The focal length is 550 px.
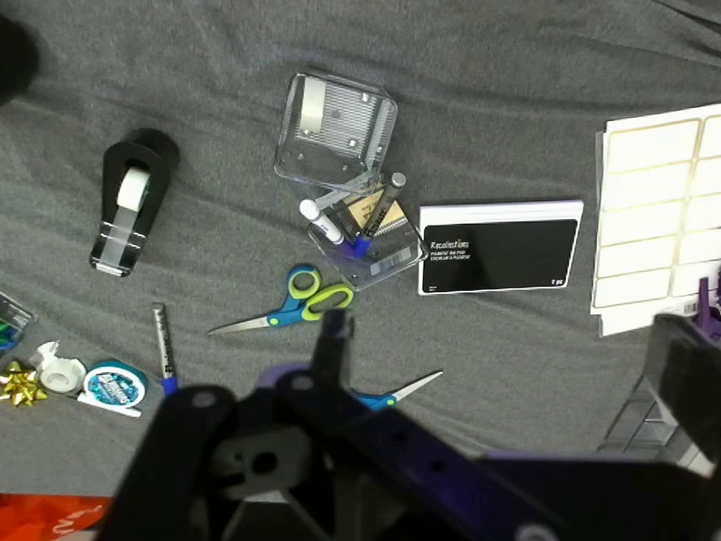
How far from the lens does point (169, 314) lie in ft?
2.454

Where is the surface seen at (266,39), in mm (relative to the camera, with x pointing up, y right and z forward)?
(227, -91, 551)

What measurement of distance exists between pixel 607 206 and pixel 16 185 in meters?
0.681

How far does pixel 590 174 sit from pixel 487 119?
147mm

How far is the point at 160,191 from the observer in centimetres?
60.7

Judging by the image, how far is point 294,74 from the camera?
566mm

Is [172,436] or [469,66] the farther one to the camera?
[469,66]

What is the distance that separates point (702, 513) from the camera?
0.070m

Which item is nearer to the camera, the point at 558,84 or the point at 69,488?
the point at 558,84

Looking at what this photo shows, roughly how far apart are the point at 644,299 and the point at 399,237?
0.364 meters

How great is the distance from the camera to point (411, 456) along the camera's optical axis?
0.280ft

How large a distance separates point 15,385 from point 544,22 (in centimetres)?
82.6

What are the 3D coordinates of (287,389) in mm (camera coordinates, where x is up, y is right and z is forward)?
(-24, -15, 113)

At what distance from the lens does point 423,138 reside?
1.993 feet

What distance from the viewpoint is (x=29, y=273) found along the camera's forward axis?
0.708 meters

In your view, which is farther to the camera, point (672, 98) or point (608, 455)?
point (608, 455)

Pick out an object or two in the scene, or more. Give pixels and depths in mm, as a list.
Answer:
- black-topped white rectangular slab [499, 255]: 683 mm

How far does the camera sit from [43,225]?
670 mm
